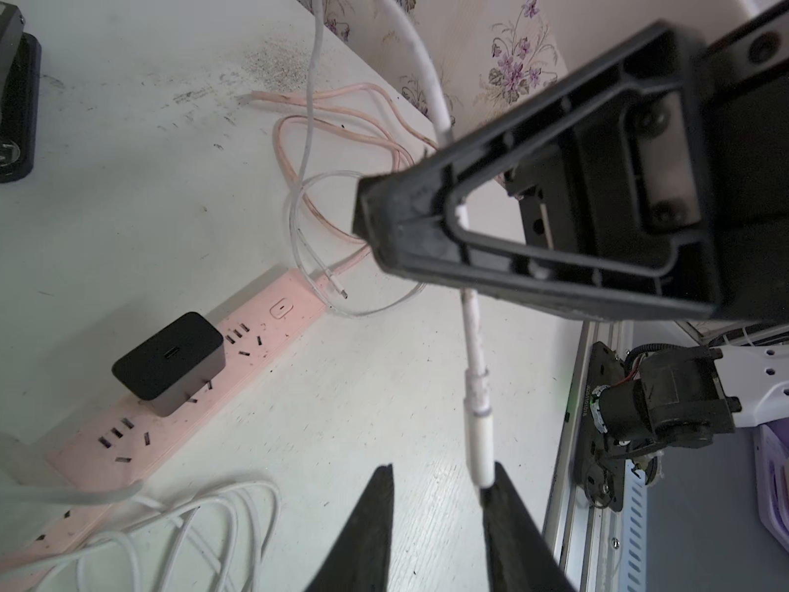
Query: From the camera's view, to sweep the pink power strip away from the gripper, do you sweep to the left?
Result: yes
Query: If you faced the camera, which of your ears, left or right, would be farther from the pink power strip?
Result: left
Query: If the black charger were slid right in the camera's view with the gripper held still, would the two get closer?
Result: yes
